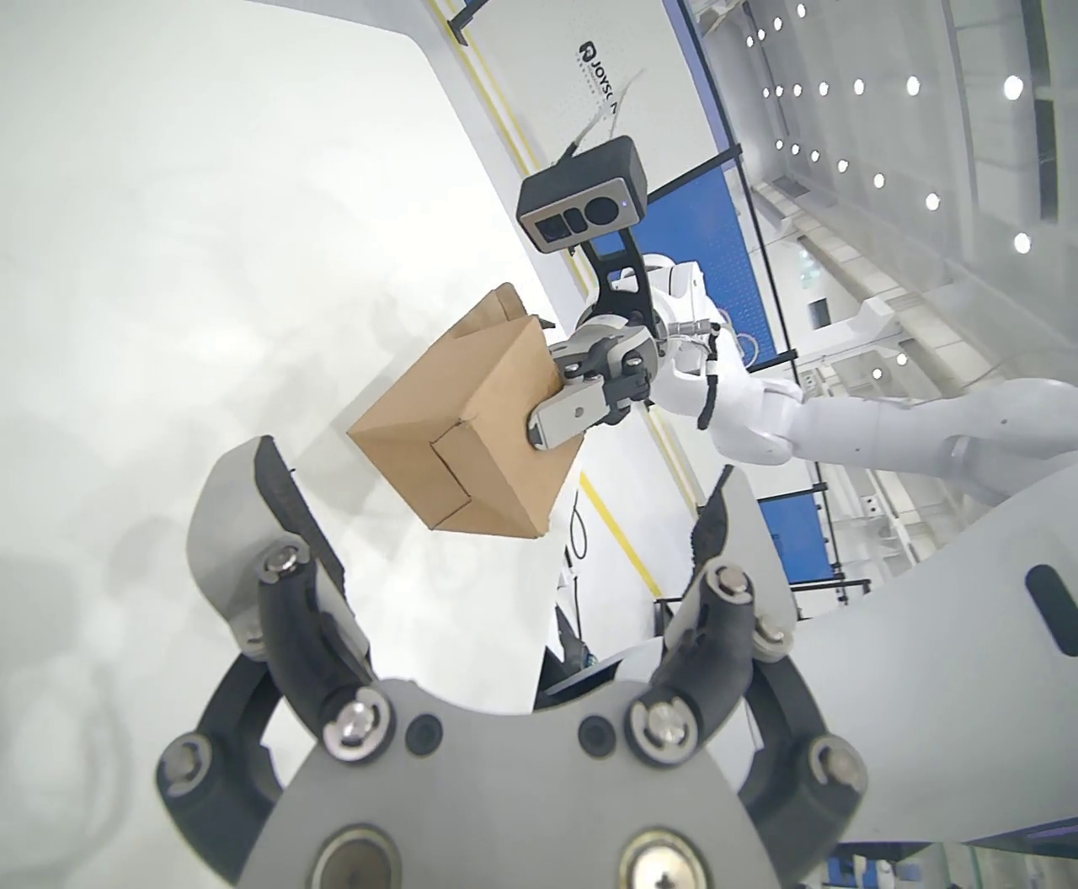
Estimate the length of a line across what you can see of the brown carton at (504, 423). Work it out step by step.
Real span ≈ 10.6 cm
Edge pixels: (411, 508), (558, 374)
Span in pixels = √((558 − 411)² + (508 − 374)²) = 199 px
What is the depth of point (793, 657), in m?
0.401
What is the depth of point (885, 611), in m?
0.363
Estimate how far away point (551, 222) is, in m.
0.224
